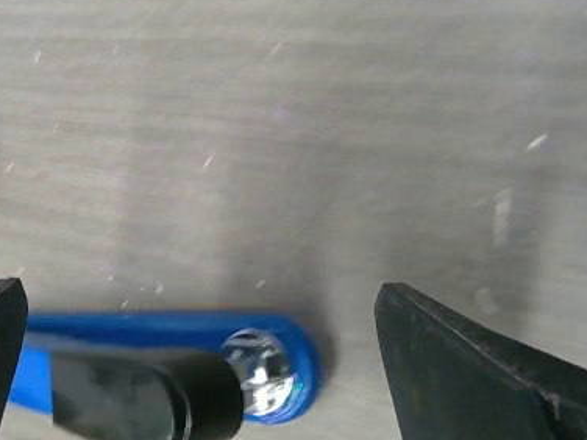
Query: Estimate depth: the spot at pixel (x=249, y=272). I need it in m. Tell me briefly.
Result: From the lens, the spot at pixel (x=249, y=272) is about 0.231 m away.
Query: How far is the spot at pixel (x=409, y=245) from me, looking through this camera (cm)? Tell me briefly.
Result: Relative to the camera, the spot at pixel (x=409, y=245) sits at a depth of 21.0 cm.
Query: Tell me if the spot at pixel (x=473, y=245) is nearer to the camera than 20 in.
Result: Yes.
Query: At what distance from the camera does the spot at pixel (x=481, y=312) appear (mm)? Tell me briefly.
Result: The spot at pixel (x=481, y=312) sits 203 mm from the camera.
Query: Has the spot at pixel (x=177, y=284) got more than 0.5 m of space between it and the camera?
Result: No.
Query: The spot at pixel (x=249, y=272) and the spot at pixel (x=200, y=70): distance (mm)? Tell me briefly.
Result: distance from the spot at pixel (x=249, y=272) to the spot at pixel (x=200, y=70) is roughly 80 mm
